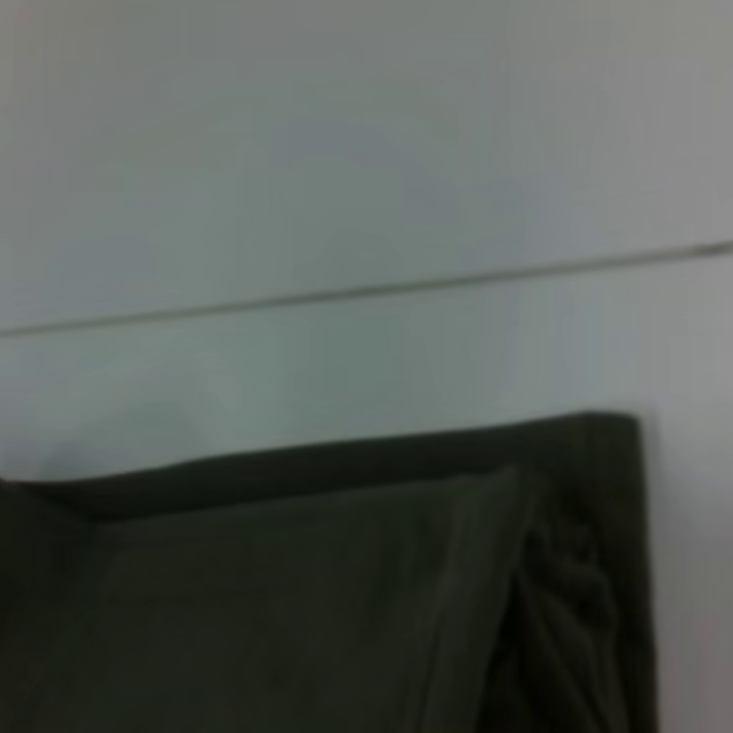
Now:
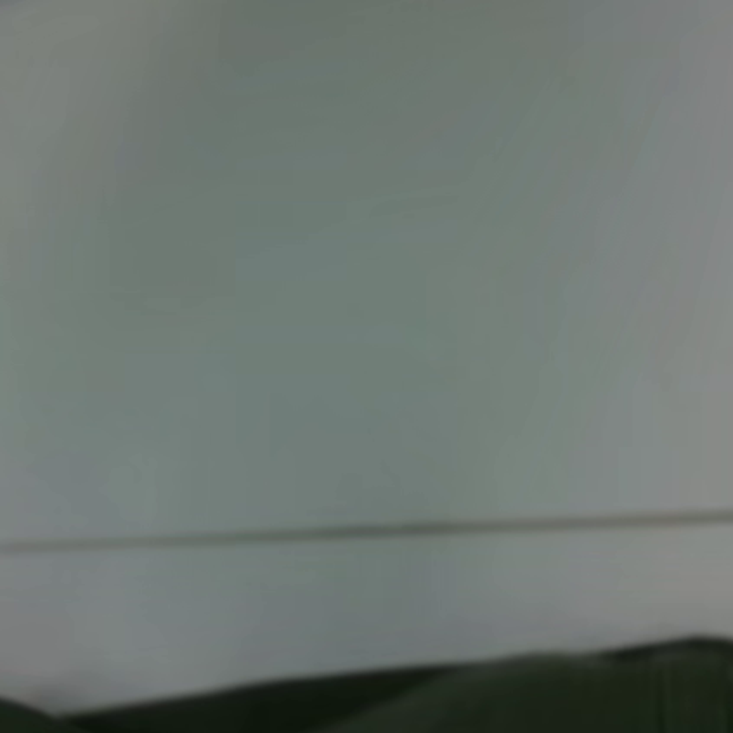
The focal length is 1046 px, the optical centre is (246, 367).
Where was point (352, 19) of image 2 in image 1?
out of view
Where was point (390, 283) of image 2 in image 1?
[350, 71]
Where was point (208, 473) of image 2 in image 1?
[183, 274]
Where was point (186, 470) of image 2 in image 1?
[164, 272]
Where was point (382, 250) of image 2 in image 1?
[343, 37]
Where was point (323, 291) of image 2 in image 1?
[287, 85]
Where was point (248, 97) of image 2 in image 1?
out of view
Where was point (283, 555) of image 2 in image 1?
[248, 345]
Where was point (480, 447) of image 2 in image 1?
[425, 232]
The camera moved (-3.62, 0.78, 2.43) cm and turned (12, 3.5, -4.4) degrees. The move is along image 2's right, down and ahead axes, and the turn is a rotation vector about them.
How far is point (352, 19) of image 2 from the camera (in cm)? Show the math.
In image 1: out of view, so can't triangulate
Depth ≈ 58.3 cm
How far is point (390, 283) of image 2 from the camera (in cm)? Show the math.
In image 1: (350, 71)
Lens distortion: small
Corrected for the turn = (350, 71) rotated by (-12, -3.5, 4.4) degrees = (296, 304)
Shift in x = 296 - 390 = -94 px
Pixels from centre = 296 - 246 = 50 px
Depth = (focal length * move right - pixels from centre * move ahead) / shift = (1046 * (-3.62) - 50 * 2.43) / (-94) = (-3786.52 - 121.5) / (-94) = -3908.02 / (-94) = 41.6 cm
